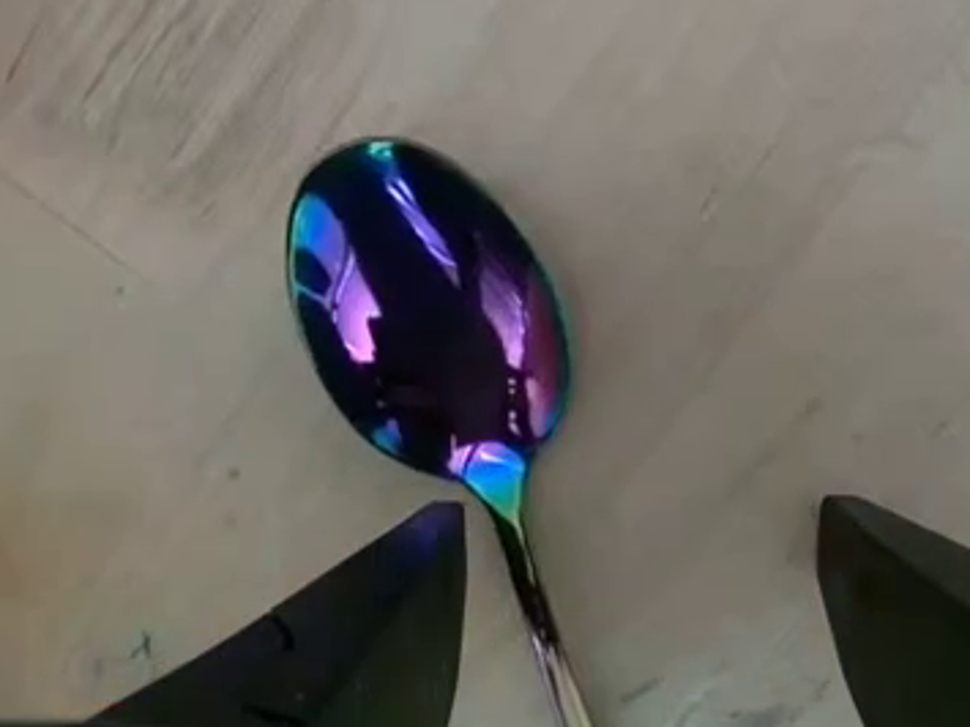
[request] Tell me the sideways distance I'd have to cover to line up with the iridescent purple spoon. Answer in a sentence.
[reply] Centering the tool tip on the iridescent purple spoon calls for a sideways translation of 2.5 centimeters left.
[request] Using the camera on my hand, how far up or down is the iridescent purple spoon from where I point? Answer in a sentence.
[reply] To bring the jaws onto the iridescent purple spoon vertically in the wrist view, the gripper should travel 3.0 centimeters up.
